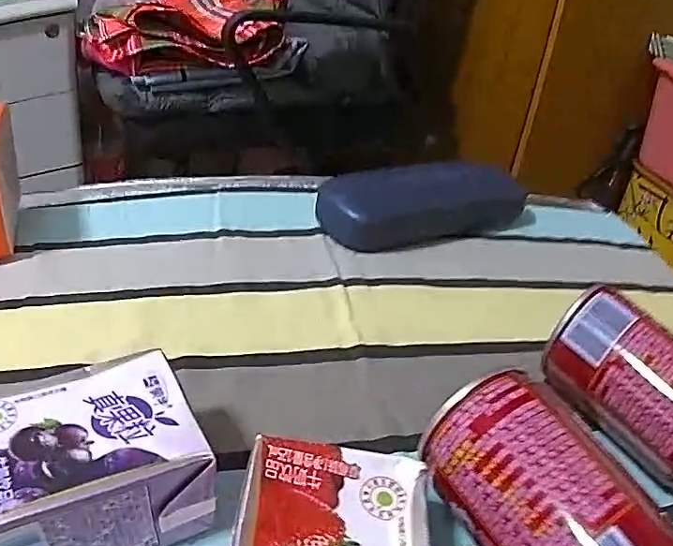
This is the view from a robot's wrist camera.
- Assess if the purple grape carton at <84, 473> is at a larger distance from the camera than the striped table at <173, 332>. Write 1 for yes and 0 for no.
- 0
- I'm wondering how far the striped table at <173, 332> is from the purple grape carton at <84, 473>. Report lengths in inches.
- Roughly 4 inches.
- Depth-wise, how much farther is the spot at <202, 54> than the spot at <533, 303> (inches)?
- The spot at <202, 54> is 16 inches farther back.
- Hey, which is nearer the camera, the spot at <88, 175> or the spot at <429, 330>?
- The spot at <429, 330> is nearer.
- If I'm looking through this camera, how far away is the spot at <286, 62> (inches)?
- Maybe 31 inches.
